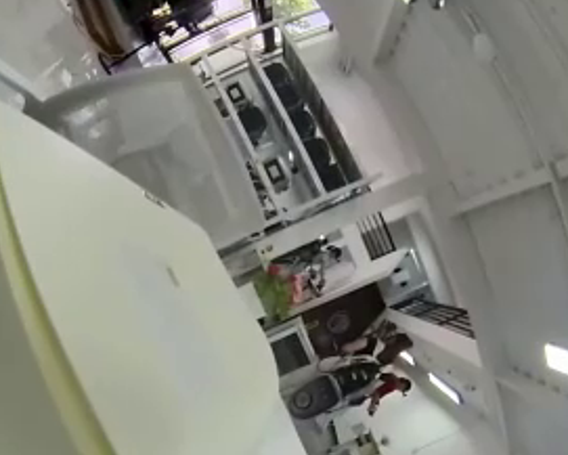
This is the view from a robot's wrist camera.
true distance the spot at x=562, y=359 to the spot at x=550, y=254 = 0.89 m
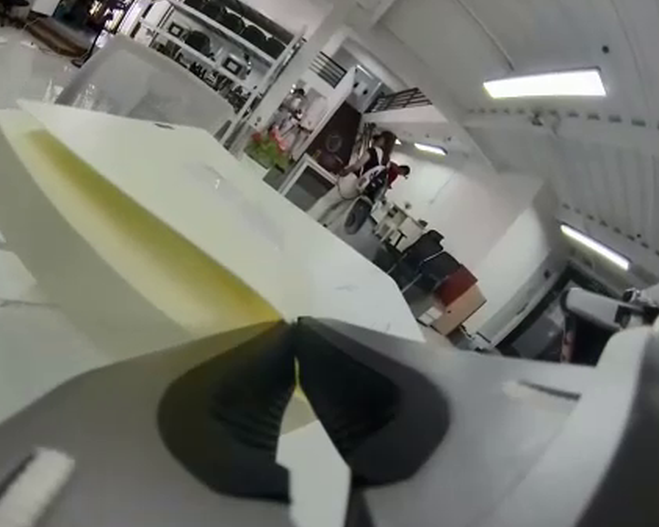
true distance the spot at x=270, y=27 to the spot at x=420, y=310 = 4.26 m
